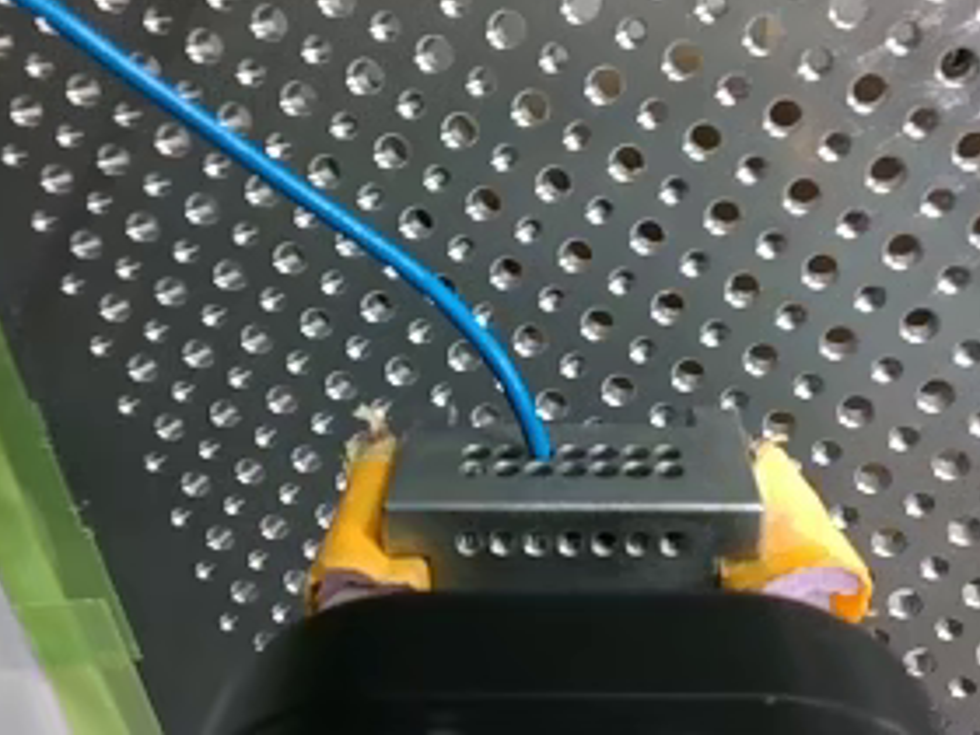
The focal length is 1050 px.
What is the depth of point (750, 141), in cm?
26.1
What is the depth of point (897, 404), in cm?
27.7
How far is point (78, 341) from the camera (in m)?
0.322
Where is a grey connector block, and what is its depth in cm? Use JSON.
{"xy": [617, 516], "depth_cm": 11.1}
